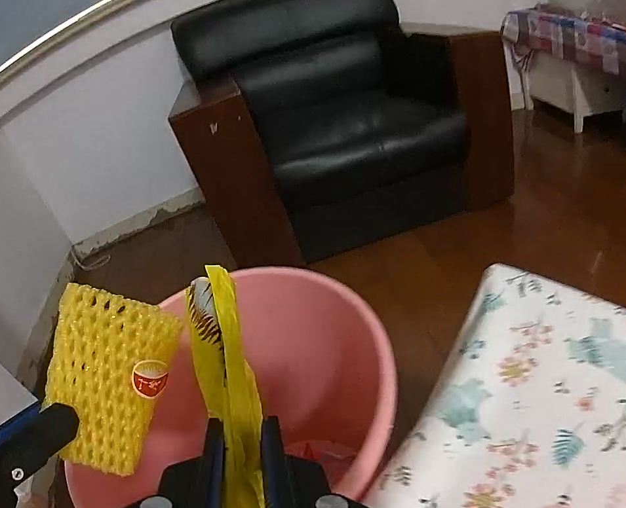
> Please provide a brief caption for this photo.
Gripper holding a yellow wrapper above a pink bin
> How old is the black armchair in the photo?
The age of the armchair cannot be determined from the photo.
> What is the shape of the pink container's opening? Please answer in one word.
Round
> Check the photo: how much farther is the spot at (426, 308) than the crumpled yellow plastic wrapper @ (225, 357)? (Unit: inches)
32.0 inches.
